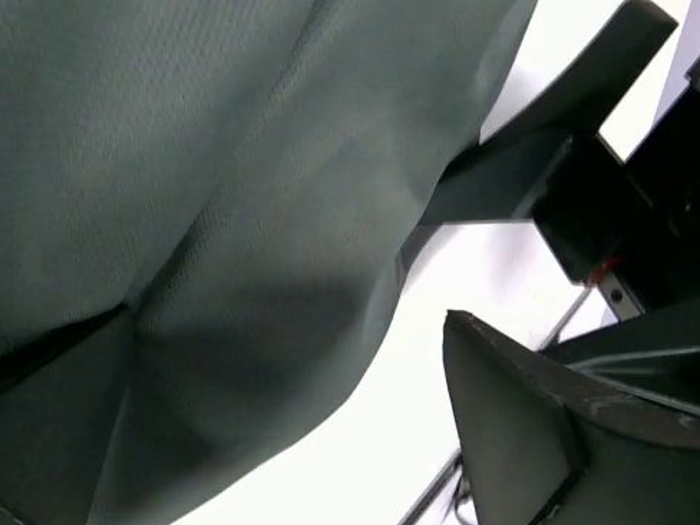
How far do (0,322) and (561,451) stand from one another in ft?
0.32

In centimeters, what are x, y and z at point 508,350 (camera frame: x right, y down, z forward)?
(3.1, 1.7, 11.3)

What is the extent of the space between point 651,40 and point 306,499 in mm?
261

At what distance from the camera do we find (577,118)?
0.23 meters

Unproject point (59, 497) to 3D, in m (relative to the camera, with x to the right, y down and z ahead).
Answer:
(-0.057, 0.046, 0.105)

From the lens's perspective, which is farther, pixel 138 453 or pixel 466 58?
pixel 466 58

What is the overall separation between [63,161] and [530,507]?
0.322 ft

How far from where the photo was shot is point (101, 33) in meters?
0.09

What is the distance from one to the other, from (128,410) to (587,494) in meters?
0.12

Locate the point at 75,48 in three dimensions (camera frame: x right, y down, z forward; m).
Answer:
(-0.045, -0.036, 0.089)

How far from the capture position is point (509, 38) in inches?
7.58

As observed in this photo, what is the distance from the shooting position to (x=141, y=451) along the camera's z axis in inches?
6.13

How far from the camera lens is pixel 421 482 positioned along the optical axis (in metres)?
0.45

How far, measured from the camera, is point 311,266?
166 mm

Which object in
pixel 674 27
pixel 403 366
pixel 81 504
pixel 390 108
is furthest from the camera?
pixel 403 366

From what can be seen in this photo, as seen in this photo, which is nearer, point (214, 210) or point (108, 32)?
point (108, 32)

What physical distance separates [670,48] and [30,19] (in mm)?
561

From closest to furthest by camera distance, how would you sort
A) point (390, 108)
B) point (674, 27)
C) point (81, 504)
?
point (81, 504) < point (390, 108) < point (674, 27)

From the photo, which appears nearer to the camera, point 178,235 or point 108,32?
point 108,32

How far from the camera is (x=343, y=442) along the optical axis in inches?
12.00

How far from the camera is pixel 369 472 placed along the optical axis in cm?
35.5

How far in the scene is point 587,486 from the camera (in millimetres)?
75

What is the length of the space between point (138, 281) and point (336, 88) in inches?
2.76
